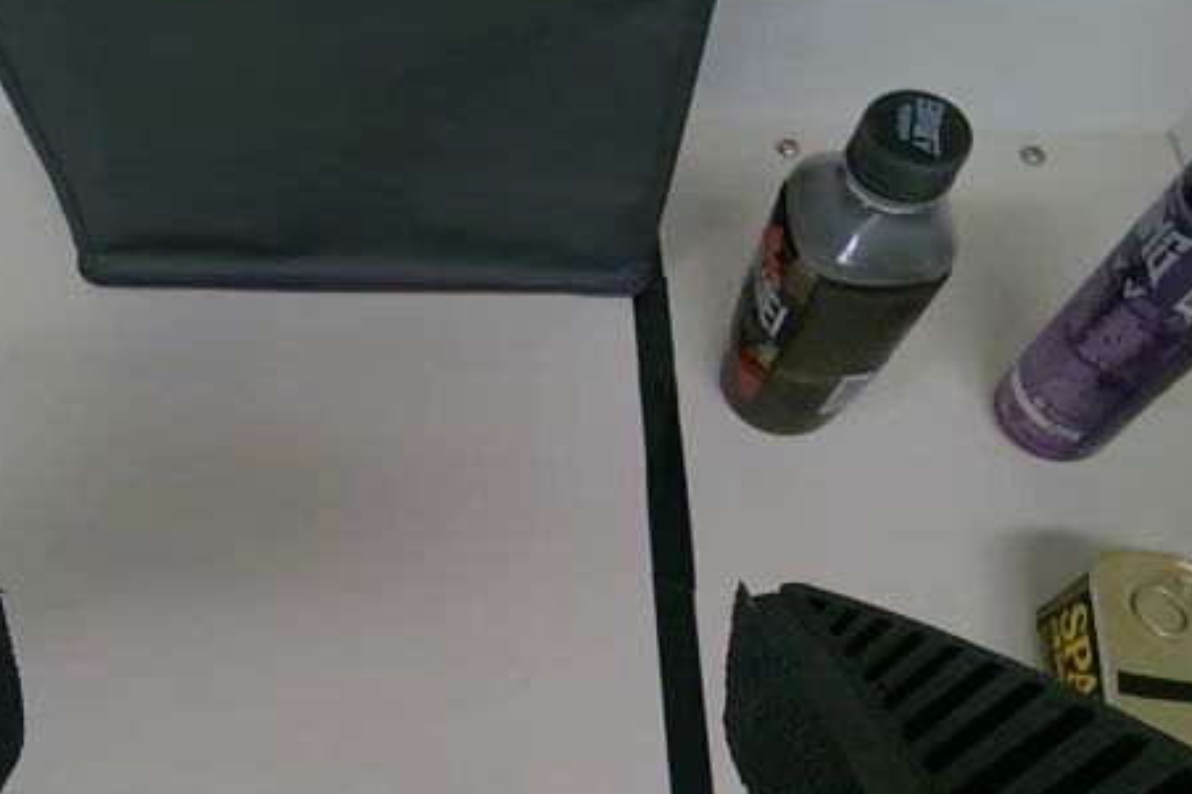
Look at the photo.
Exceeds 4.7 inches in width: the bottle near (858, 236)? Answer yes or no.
No
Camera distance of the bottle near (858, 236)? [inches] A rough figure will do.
15
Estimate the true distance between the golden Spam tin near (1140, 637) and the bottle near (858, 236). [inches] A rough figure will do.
8
